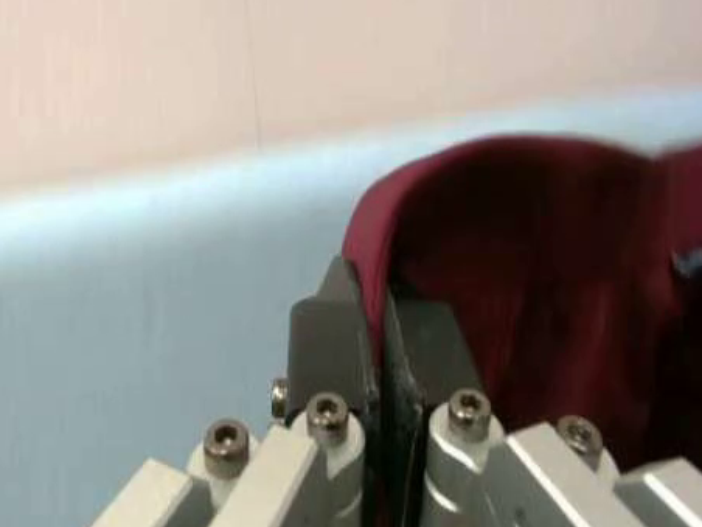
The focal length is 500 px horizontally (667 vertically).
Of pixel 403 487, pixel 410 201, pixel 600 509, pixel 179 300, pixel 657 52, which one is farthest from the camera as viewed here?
pixel 657 52

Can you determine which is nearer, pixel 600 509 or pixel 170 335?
pixel 600 509

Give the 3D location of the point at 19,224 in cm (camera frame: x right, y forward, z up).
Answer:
(-31.8, 45.9, 2.8)

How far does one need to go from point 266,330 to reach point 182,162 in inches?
7.83

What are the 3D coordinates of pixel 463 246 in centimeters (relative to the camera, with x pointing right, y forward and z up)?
(3.6, 16.7, 0.4)

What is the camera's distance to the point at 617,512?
68 millimetres

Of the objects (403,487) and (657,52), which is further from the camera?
(657,52)

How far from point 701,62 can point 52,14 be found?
2.741ft

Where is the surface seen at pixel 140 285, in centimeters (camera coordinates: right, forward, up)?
(-21.2, 49.1, -1.6)

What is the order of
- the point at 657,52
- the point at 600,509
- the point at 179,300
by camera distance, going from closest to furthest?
1. the point at 600,509
2. the point at 179,300
3. the point at 657,52

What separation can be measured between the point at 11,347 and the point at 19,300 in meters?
0.038

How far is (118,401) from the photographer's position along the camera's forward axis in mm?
508

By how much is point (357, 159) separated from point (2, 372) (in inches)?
15.47

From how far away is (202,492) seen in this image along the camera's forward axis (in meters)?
0.075

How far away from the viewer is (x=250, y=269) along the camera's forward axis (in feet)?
1.691

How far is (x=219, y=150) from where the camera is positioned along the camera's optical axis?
613 mm

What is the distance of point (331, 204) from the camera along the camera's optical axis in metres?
0.522

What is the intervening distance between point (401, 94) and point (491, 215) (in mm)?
513

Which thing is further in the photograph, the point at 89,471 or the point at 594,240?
the point at 89,471

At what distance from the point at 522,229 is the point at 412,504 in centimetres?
9.5

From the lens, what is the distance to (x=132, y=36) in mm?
558

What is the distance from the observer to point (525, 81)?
0.692m

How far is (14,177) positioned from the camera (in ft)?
1.837
